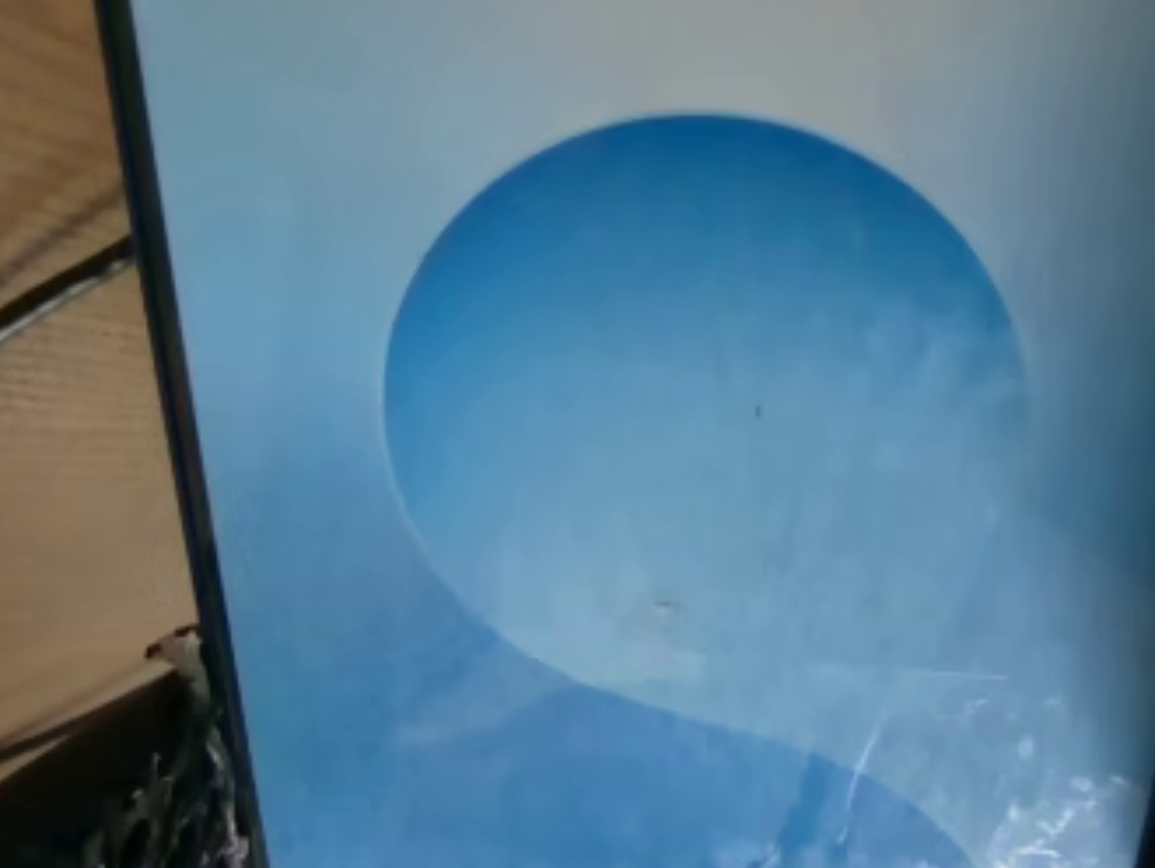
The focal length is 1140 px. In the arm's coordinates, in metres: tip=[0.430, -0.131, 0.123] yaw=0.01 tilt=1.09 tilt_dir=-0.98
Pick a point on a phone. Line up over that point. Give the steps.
Phone: at (708, 407)
Going straight down, the gripper lands at: (703, 739)
Offset right in the image ≈ 0.017 m
Offset up in the image ≈ 0.024 m
Image right, in the arm's axes = (cos(yaw), sin(yaw)) = (cos(0.01), sin(0.01)) = (1.000, 0.010)
Image up, in the arm's axes = (-sin(yaw), cos(yaw)) = (-0.010, 1.000)
Move = offset right × image right + offset up × image up = 0.017 × (1.000, 0.010) + 0.024 × (-0.010, 1.000) = (0.017, 0.024) m
Goal = tip + move = (0.430, -0.131) + (0.017, 0.024) = (0.447, -0.107) m
Length of the move = √(0.017² + 0.024²) = 0.029 m
Lined up to begin with (within 0.02 m)? 0.029 ≥ 0.02, so no
